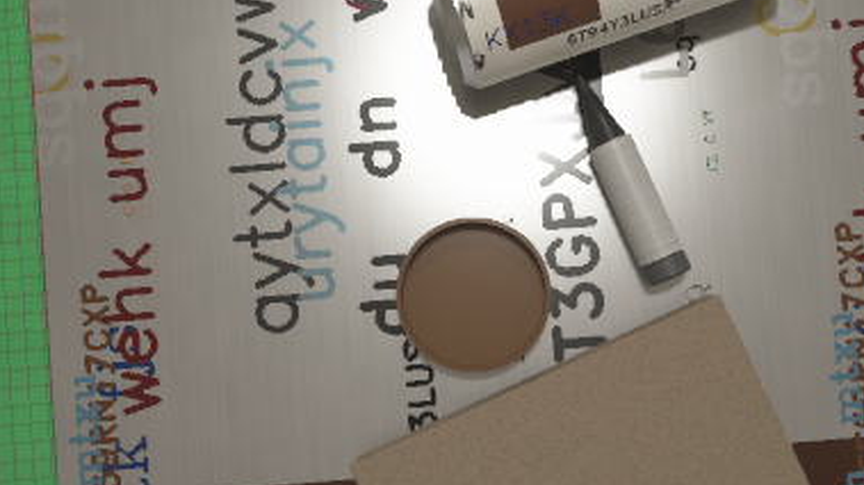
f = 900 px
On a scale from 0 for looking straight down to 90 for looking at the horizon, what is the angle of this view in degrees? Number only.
6
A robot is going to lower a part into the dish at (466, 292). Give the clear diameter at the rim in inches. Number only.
2.2
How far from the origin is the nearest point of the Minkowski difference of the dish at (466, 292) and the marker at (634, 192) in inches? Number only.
1.3
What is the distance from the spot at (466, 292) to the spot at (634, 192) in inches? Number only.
3.0
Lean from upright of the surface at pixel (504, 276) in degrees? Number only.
90
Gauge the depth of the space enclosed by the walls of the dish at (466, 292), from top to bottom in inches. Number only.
0.3
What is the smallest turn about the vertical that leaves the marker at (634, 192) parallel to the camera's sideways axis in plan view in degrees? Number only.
66
